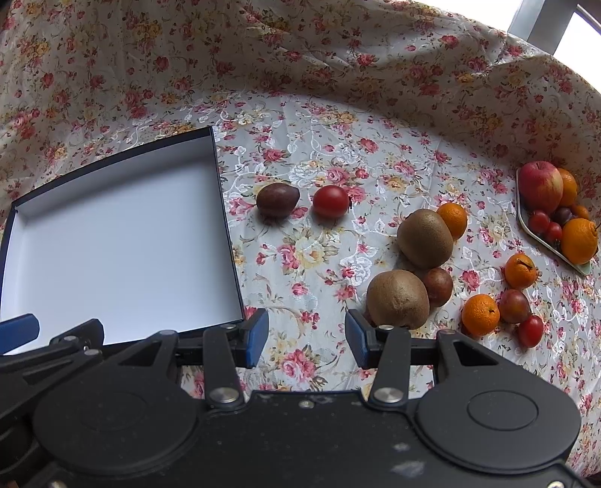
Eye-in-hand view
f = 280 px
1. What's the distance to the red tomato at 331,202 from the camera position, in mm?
269 mm
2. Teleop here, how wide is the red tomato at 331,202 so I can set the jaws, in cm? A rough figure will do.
4 cm
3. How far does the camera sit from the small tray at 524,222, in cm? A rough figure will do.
31 cm
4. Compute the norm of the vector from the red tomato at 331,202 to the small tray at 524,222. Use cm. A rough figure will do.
28 cm
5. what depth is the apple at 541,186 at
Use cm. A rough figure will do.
28 cm
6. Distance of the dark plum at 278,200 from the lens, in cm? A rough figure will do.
26 cm
